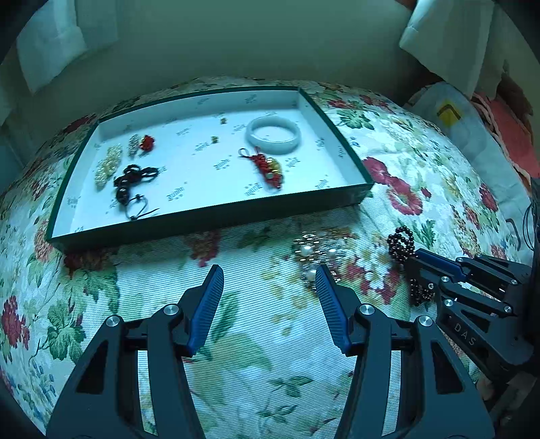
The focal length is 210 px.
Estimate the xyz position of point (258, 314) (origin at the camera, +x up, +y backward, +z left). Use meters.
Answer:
(-0.071, -0.142, 0.009)

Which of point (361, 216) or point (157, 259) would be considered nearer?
point (157, 259)

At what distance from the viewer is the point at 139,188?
190mm

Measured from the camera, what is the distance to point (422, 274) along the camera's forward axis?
0.435ft

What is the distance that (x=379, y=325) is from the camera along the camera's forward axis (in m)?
0.06

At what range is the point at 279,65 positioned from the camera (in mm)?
446

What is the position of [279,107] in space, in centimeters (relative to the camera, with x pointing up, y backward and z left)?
(17.4, -29.6, -1.5)

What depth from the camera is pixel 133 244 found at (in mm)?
159

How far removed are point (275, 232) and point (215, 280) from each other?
0.285 ft

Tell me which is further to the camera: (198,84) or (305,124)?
(198,84)

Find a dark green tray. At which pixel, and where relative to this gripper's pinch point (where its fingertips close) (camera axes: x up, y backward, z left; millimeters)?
[209,216], offset (36, -23, 46)

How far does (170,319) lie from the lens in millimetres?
67

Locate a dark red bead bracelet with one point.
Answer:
(401, 244)

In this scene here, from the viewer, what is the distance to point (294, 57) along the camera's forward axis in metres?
0.43

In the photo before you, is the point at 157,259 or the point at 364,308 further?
the point at 157,259

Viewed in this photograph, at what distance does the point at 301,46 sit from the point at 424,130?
1.234 feet

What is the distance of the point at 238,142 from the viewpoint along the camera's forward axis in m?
0.24

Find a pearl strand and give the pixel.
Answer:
(108, 165)

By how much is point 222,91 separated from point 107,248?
0.25 metres

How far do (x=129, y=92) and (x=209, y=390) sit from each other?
0.59m

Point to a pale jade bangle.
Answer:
(272, 134)
